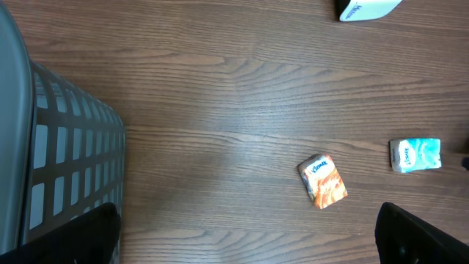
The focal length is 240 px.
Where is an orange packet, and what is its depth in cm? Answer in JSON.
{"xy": [323, 182], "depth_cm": 37.5}
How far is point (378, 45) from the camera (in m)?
0.419
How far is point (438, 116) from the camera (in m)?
0.428
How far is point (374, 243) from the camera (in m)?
0.414
